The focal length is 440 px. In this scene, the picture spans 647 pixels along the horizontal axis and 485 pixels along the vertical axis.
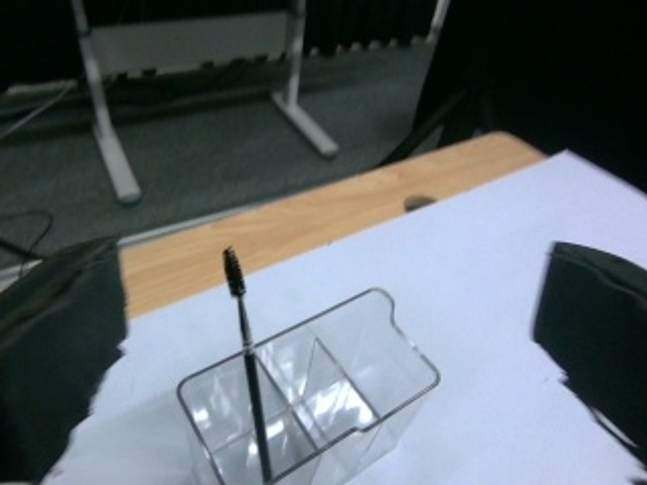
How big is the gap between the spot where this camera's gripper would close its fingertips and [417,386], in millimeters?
165

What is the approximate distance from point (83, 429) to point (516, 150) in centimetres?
62.4

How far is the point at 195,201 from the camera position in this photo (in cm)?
137.7

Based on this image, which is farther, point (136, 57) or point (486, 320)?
point (136, 57)

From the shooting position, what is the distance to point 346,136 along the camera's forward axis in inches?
70.03

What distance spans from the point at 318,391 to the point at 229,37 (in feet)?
5.002

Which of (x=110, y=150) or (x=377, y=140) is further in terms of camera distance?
(x=377, y=140)

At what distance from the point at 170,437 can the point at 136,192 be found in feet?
3.857

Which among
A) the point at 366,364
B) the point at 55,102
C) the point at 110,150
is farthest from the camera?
the point at 55,102

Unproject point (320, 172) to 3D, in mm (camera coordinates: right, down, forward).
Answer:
(-14, -249, 1571)

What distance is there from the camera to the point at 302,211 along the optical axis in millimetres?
486

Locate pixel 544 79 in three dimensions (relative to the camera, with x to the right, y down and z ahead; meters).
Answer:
(0.619, -0.459, 1.279)

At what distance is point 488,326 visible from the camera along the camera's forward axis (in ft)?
1.260

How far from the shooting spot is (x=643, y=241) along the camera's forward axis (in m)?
0.501

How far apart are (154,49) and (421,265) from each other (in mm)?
1381

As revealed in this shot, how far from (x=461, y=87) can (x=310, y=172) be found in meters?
0.568

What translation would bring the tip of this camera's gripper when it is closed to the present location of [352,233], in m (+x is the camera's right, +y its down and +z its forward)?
(0.029, -0.016, 0.359)

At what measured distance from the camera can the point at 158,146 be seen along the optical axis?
1.558 meters

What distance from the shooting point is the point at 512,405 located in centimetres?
33.3

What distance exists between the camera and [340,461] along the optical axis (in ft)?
0.740

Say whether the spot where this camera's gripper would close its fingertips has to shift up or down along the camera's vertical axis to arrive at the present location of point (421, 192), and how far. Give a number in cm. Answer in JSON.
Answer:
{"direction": "up", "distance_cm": 6.7}

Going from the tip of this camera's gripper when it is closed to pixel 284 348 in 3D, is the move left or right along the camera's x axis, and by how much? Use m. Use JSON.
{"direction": "left", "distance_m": 0.023}

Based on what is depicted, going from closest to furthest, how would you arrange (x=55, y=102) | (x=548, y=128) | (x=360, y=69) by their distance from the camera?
(x=548, y=128)
(x=55, y=102)
(x=360, y=69)

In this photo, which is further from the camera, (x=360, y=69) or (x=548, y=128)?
(x=360, y=69)

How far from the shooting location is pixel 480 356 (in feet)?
1.181

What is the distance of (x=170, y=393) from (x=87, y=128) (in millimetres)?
1602

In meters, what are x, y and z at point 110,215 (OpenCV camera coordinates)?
(-0.650, -0.083, 1.281)
